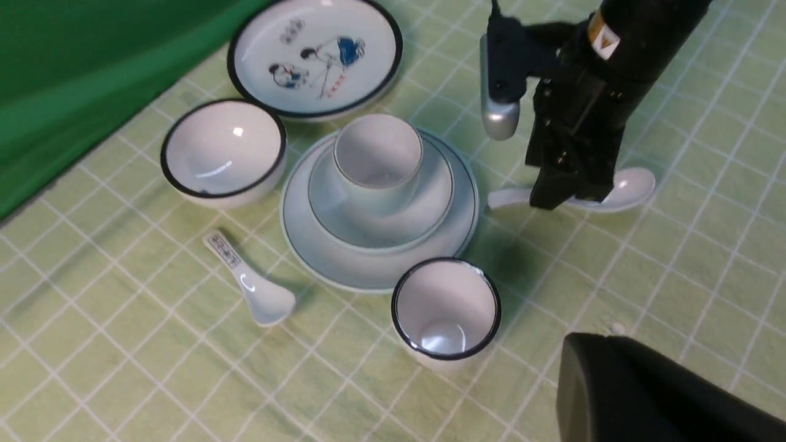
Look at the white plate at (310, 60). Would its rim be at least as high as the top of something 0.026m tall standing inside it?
no
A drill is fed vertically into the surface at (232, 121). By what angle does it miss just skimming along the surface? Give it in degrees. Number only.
44
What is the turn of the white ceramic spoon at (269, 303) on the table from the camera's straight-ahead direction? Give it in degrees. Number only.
42
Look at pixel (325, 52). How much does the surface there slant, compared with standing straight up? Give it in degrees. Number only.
88
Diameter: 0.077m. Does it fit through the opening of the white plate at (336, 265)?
yes
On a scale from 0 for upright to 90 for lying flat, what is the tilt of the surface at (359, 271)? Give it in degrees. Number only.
75
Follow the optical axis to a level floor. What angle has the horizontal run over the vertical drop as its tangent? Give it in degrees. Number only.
31
